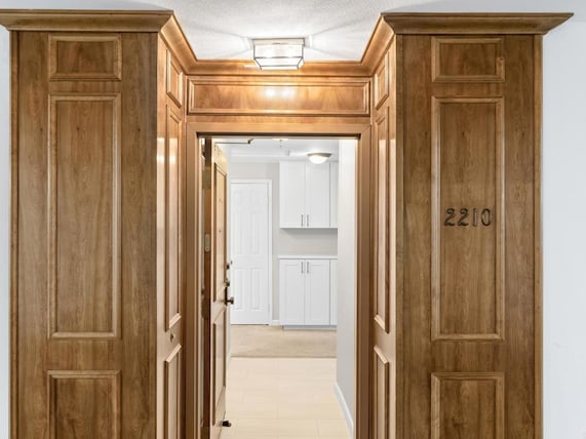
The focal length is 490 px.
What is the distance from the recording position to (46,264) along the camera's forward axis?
2.24 m

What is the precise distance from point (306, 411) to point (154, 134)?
2.90 m

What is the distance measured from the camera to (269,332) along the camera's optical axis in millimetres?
7036

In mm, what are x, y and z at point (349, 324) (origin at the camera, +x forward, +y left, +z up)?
(4033, -460, -859)

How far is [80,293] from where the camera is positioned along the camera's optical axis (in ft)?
7.38

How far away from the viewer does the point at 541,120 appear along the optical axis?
7.76ft

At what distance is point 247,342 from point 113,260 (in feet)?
14.7

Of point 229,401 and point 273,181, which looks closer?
point 229,401

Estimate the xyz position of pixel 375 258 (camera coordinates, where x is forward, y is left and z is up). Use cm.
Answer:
(286, -47, -23)

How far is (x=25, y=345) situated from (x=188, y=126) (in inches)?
56.3

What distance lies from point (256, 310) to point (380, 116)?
5.28 metres

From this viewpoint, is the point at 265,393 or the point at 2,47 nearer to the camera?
the point at 2,47

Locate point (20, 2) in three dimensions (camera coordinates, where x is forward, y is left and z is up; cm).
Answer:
(213, 120, 95)

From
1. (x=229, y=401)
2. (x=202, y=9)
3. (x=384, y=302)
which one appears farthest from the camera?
(x=229, y=401)

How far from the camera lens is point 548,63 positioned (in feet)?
7.93

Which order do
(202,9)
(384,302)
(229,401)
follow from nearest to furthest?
(202,9)
(384,302)
(229,401)

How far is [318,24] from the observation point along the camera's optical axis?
2.32 meters

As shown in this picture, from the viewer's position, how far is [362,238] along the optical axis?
2934 mm

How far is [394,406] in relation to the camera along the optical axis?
231cm

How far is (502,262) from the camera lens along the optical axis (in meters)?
2.34

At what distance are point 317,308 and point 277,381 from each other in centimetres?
231

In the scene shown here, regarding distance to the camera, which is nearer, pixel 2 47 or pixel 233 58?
pixel 2 47

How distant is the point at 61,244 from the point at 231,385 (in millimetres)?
3047
